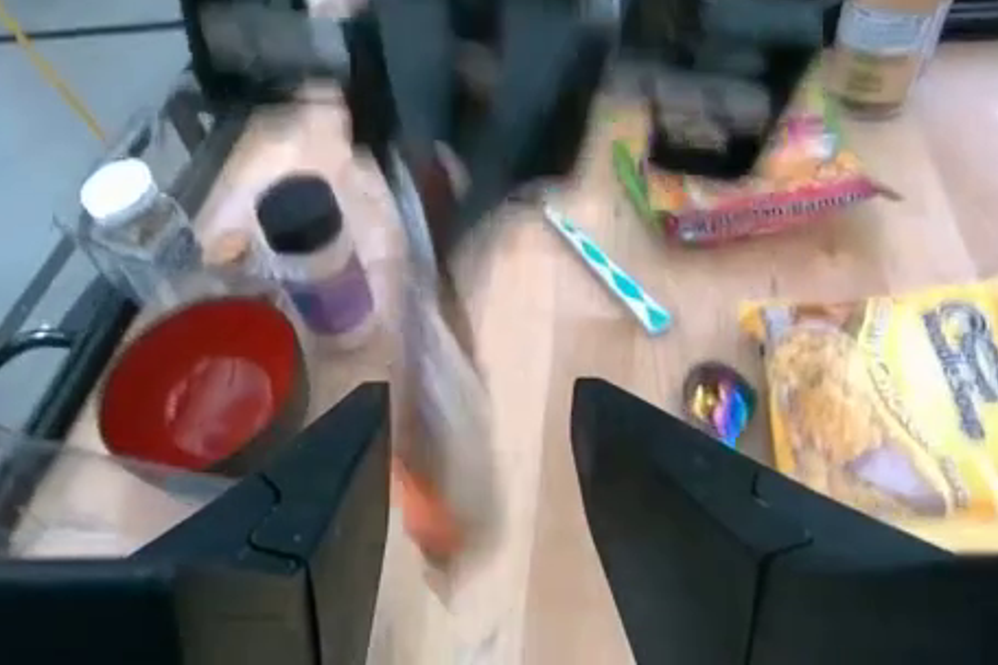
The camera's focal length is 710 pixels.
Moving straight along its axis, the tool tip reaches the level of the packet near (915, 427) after 6.6in.
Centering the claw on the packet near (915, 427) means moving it 8.2in right and 4.3in down.
